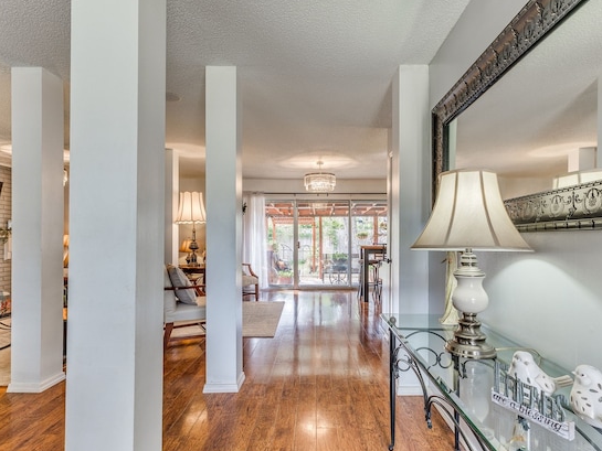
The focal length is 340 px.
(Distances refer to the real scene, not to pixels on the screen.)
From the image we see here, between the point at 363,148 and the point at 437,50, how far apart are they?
2624 mm

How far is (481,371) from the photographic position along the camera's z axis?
120 centimetres

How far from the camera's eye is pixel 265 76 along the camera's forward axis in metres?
2.75

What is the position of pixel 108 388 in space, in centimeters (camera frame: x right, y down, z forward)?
(-55, 47, 98)

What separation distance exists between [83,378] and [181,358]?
2456mm

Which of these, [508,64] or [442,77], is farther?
[442,77]

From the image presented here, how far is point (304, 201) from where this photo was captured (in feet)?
25.3

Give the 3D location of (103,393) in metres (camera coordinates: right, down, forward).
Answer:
(-0.57, 0.49, 0.98)

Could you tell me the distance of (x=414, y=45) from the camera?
2.28m

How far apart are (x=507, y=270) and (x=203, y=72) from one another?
250 centimetres

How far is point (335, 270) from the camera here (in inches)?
304

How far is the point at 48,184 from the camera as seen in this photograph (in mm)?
2771

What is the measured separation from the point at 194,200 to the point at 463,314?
12.8 ft

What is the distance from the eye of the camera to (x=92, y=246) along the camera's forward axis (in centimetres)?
101

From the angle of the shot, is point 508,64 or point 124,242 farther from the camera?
point 508,64

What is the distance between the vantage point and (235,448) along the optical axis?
183 centimetres

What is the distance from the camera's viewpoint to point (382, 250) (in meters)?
5.89

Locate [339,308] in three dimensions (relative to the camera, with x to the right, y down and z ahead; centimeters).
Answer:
(64, 136, 553)

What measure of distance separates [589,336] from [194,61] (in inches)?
107

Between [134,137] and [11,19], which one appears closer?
[134,137]

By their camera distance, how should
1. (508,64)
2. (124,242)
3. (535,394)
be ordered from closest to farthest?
(535,394), (124,242), (508,64)

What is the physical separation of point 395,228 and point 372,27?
1.39 meters

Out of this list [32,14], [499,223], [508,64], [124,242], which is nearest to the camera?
[124,242]
